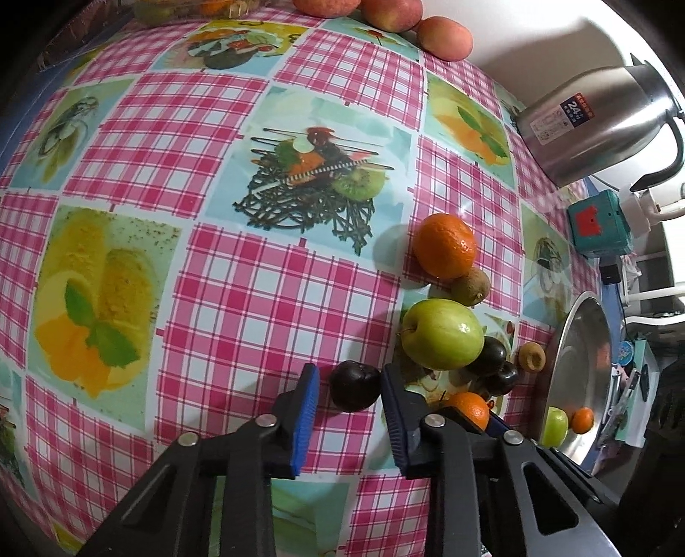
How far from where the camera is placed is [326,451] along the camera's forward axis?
13.2 cm

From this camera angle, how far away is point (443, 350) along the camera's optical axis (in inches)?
4.85

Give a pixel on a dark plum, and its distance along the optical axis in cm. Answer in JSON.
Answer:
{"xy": [355, 384], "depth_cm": 12.0}

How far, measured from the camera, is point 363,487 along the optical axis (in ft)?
0.444

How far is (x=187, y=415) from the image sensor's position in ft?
0.361

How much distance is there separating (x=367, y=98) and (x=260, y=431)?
224 millimetres

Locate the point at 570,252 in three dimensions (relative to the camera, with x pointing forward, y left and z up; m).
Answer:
(0.243, -0.286, 0.063)

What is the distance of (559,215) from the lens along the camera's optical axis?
24.2cm

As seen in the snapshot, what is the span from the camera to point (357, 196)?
15.2 centimetres

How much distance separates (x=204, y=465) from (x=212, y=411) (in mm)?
61

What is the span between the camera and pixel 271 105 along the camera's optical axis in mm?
139

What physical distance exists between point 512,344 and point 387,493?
151 millimetres

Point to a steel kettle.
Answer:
(600, 124)

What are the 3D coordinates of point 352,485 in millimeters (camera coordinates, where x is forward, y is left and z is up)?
(133, -3, -112)

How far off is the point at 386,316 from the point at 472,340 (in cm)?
5.1

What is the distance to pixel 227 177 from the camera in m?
0.128

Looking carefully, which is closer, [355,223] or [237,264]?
[237,264]

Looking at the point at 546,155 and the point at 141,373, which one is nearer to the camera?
the point at 141,373
